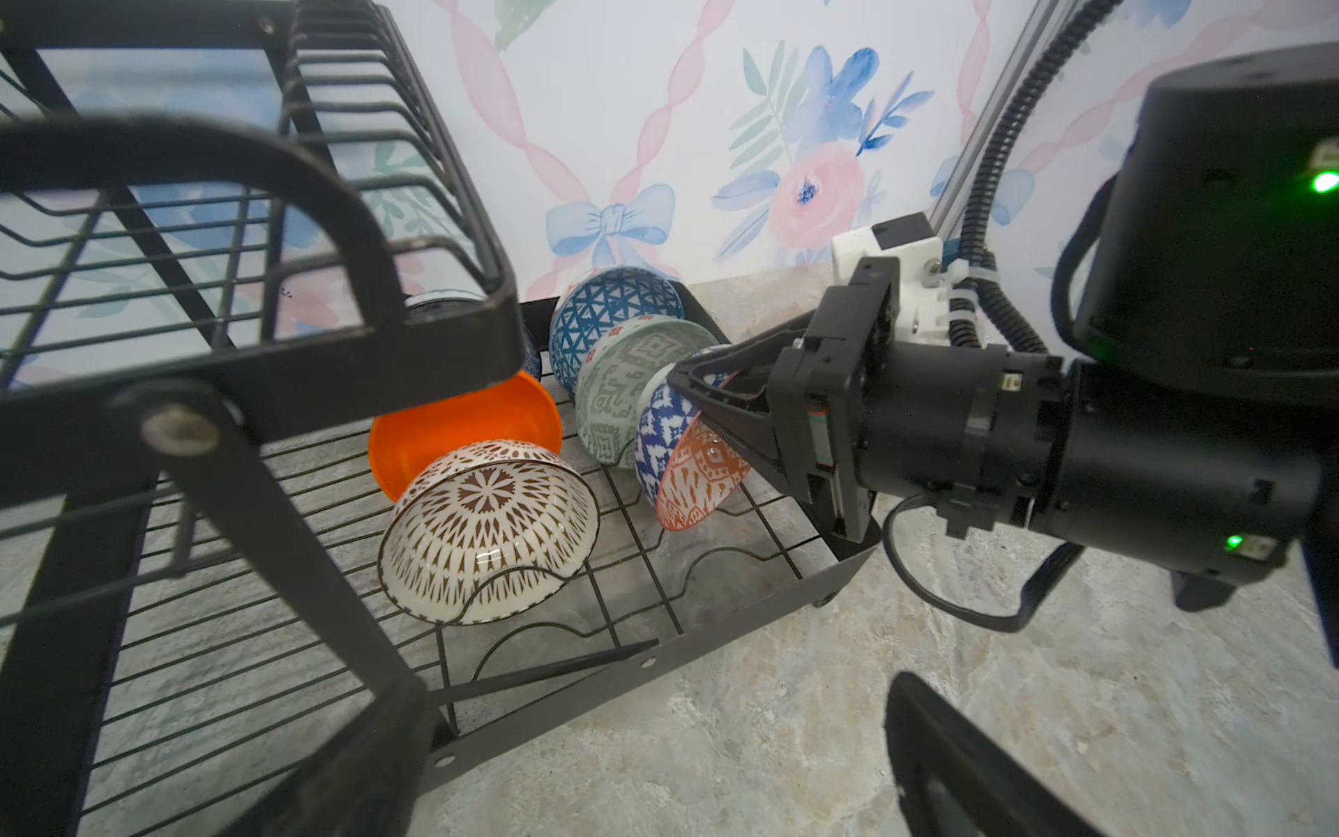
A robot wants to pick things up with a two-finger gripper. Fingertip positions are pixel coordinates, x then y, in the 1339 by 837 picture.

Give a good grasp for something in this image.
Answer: [[669, 632], [690, 680]]

